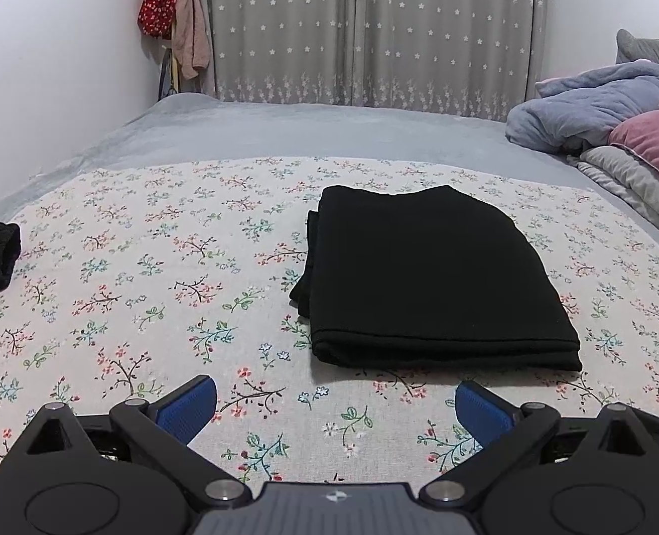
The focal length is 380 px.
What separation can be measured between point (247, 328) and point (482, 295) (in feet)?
0.647

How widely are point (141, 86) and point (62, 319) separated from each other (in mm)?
2197

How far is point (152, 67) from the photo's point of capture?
6.496ft

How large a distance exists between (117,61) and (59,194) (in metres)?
1.655

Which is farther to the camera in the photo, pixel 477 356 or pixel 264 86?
pixel 264 86

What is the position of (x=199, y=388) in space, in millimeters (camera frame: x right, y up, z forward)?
(-47, -42, 122)

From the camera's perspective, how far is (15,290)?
341 millimetres

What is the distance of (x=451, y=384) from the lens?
25.0 cm

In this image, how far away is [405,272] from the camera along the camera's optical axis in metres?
0.316

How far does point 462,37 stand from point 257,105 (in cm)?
147.6

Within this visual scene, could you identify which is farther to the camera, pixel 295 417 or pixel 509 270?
pixel 509 270

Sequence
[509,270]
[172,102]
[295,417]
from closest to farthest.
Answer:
[295,417] < [509,270] < [172,102]

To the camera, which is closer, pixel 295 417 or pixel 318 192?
pixel 295 417

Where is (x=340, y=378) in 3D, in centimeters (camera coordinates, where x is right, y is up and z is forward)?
(0.8, -7.9, 25.9)

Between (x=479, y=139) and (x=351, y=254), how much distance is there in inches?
32.76

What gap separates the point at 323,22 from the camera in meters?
1.887

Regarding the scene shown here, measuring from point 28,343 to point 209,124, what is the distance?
2.888ft

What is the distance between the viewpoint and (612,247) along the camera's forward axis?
44.5cm

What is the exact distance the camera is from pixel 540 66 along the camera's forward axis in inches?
73.61

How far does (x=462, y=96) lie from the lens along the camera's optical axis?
2.075 meters

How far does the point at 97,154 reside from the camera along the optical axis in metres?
0.823

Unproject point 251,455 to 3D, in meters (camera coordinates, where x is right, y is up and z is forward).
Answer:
(-0.049, -0.116, 0.206)

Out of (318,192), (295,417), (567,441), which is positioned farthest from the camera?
(318,192)
